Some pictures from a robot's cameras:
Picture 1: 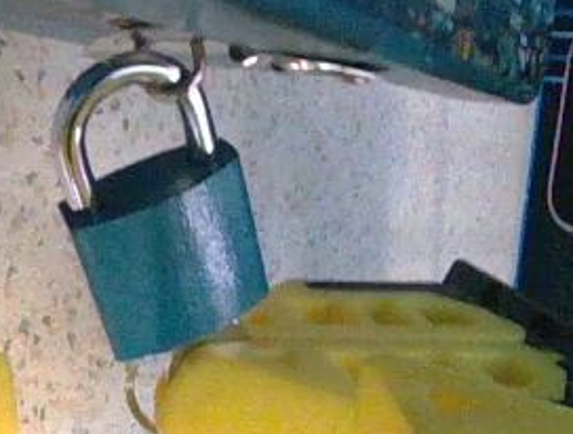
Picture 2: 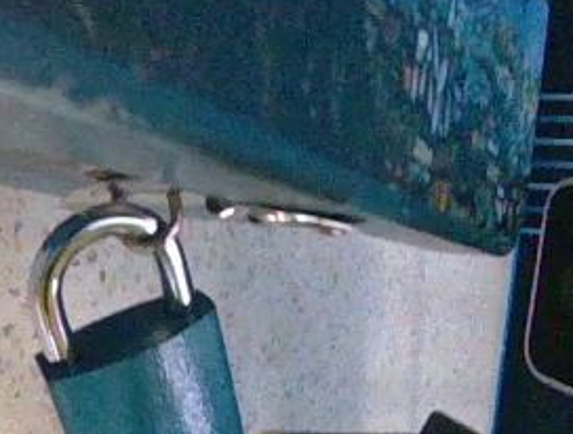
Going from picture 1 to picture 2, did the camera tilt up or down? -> up
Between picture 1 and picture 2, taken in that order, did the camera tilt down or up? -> up
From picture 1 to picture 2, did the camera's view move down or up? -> up
